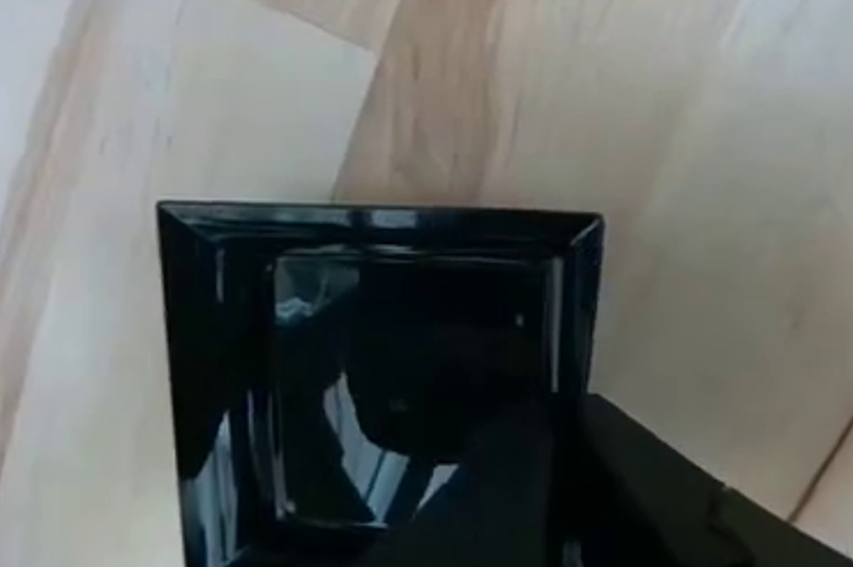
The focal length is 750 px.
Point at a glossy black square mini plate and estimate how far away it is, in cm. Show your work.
Pixel: (372, 323)
Endpoints: (171, 392), (584, 392)
Size in pixels = 584 - 171 = 413 px
Real size: about 5.9 cm
Depth = focal length * real size / size in pixels = 750 * 5.9 / 413 = 10.7 cm
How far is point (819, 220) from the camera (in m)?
0.10
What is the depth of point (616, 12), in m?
0.10
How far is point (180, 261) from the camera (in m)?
0.10
